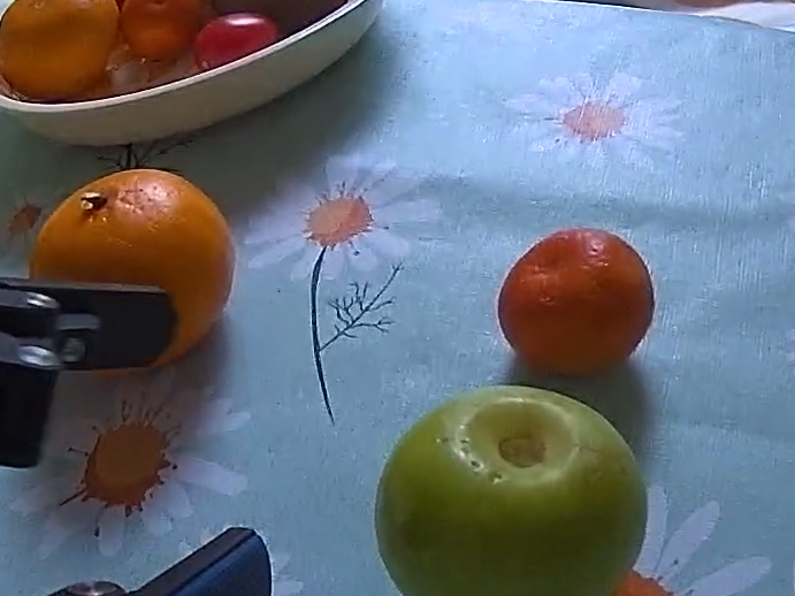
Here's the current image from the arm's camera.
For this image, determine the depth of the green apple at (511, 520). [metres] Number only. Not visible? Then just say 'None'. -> 0.146
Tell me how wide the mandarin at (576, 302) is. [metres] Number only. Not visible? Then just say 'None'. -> 0.039
